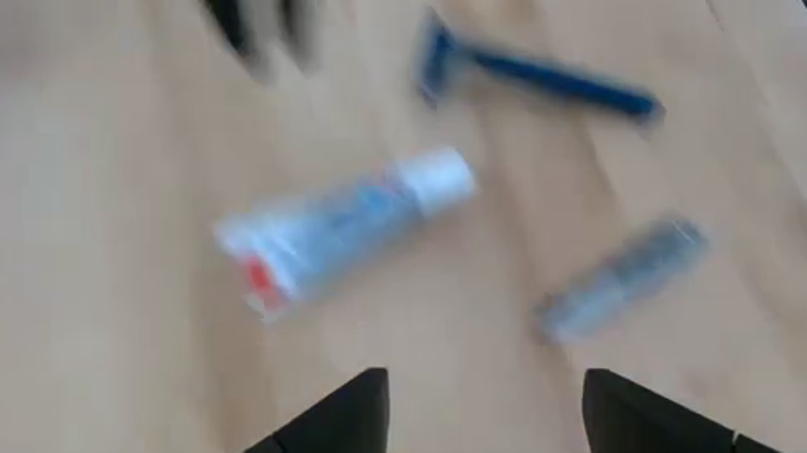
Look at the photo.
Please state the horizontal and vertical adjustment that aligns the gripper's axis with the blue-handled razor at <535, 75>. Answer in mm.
right by 34mm, then up by 71mm
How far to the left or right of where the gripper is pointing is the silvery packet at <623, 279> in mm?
right by 67mm
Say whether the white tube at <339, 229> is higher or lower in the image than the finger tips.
higher
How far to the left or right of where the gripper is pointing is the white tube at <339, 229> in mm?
left by 50mm
